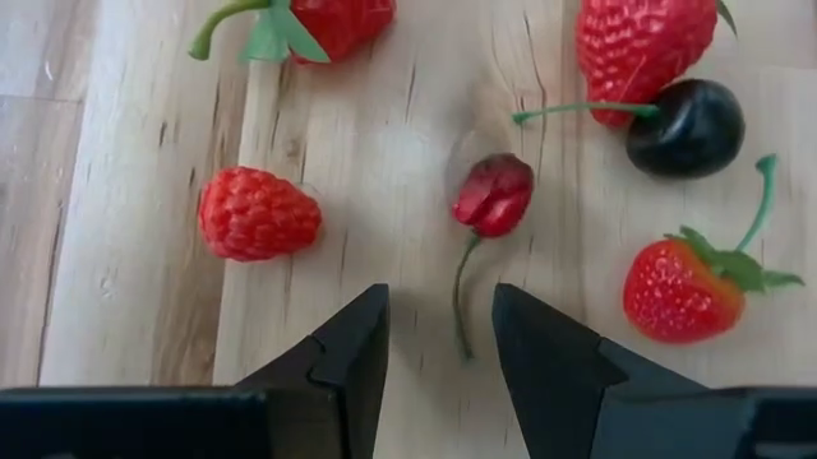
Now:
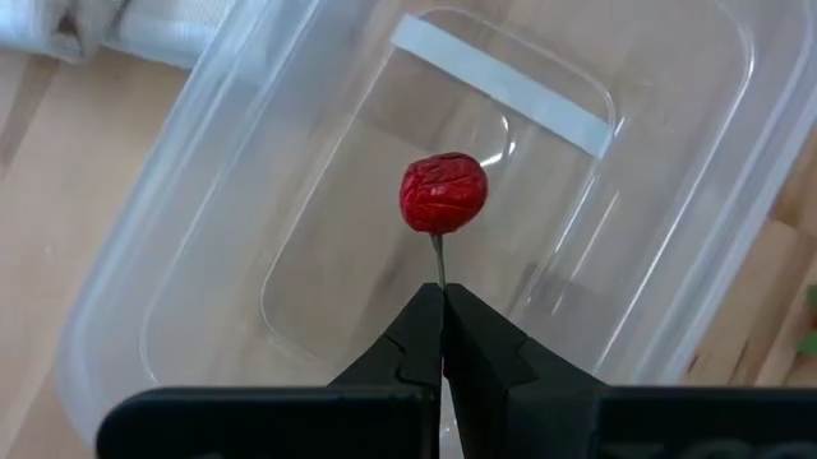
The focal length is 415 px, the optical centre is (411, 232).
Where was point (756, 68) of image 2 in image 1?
out of view
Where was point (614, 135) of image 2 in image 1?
out of view
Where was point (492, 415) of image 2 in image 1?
on the gripper
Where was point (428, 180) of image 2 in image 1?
moved
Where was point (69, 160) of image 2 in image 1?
out of view
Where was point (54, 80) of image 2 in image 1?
out of view
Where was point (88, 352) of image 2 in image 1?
out of view
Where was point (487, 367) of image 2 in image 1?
on the gripper
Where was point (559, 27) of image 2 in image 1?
out of view
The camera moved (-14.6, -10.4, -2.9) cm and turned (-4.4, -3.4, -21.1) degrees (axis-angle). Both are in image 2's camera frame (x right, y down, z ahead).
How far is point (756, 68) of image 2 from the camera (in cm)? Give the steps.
Match in image 1: out of view, so can't triangulate
Estimated depth ≈ 14.5 cm
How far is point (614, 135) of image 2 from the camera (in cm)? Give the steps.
Match in image 1: out of view, so can't triangulate
Estimated depth ≈ 14.4 cm
